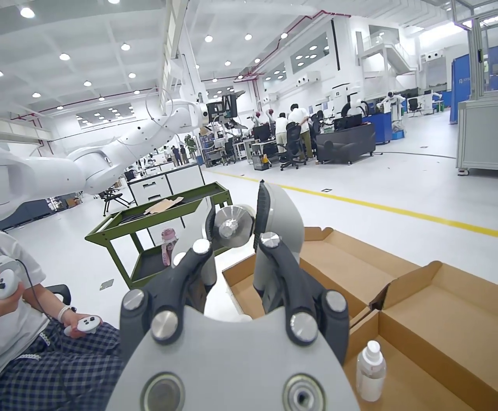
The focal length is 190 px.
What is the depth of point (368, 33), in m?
4.729
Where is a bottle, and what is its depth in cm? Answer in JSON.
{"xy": [370, 370], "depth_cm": 23.2}
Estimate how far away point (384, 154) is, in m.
3.848
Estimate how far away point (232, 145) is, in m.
6.992
